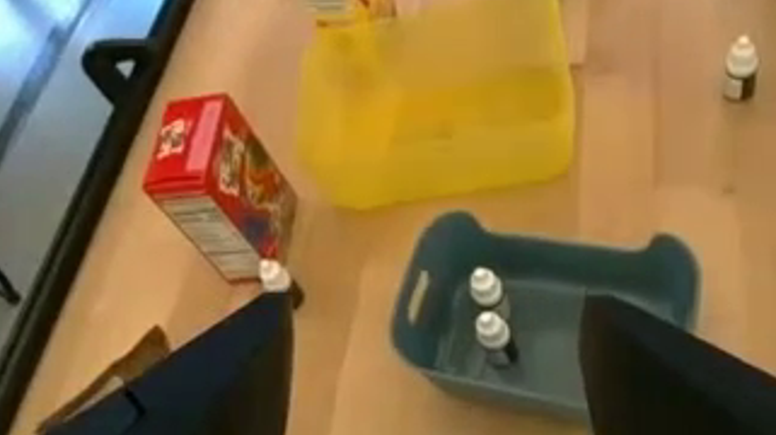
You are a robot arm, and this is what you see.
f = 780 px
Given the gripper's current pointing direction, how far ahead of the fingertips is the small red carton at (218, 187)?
Roughly 35.2 cm.
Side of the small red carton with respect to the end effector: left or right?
The answer is left.
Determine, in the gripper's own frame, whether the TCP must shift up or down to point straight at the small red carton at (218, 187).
It's down.
